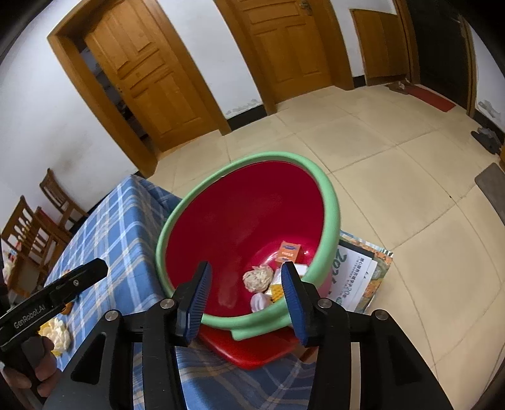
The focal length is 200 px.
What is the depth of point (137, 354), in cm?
13.3
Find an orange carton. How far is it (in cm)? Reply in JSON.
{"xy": [288, 251], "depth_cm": 39.8}
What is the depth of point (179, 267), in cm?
27.1
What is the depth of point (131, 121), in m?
1.761
